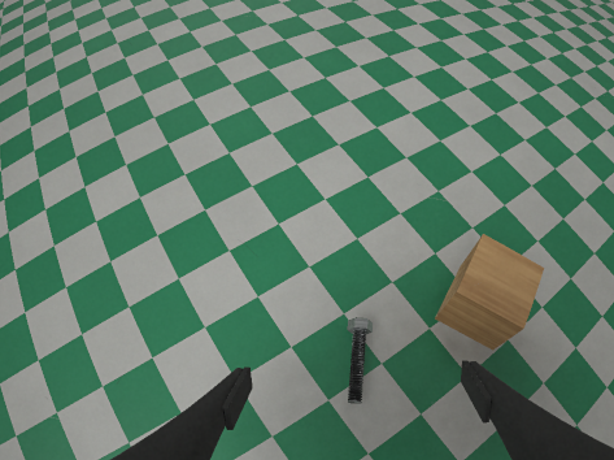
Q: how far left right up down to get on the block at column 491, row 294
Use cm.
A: right by 5.5 centimetres; up by 1.7 centimetres
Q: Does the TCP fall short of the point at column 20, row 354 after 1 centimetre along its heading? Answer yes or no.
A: yes
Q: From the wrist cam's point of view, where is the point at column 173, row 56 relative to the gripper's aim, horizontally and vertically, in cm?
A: left by 13.2 centimetres; up by 15.8 centimetres
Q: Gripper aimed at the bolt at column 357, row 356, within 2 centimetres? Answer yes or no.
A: yes
